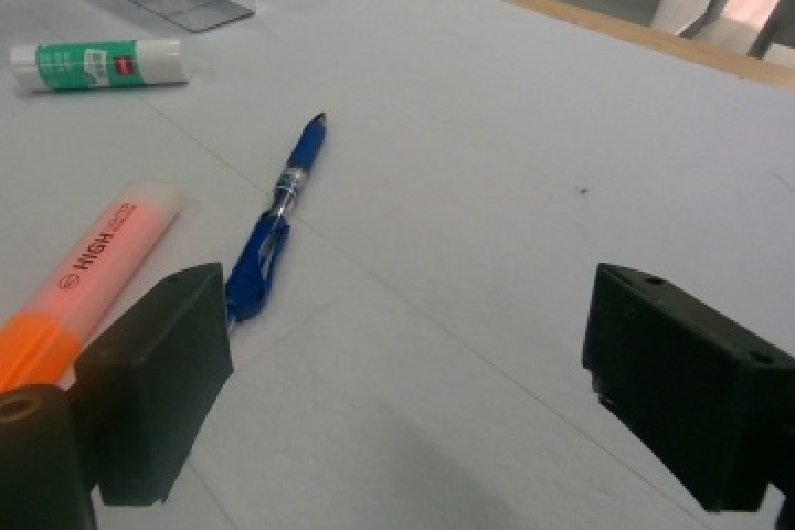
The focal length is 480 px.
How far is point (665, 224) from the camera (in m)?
0.217
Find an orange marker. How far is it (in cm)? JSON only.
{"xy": [27, 354], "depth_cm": 14.8}
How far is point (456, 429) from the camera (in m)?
0.150
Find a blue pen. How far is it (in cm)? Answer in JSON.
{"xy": [248, 283], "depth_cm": 17.7}
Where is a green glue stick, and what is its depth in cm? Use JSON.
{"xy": [118, 62], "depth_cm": 27.9}
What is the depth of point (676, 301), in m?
0.078
